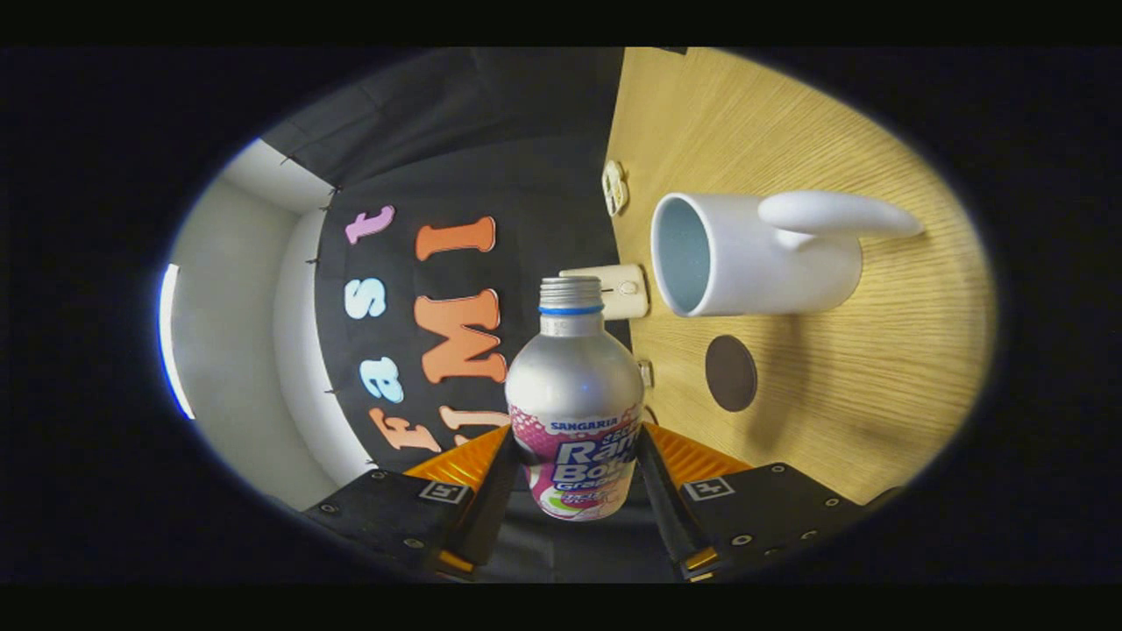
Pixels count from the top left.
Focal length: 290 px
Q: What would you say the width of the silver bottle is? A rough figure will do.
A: 0.05 meters
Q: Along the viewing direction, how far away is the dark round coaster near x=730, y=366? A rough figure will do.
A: 0.20 meters
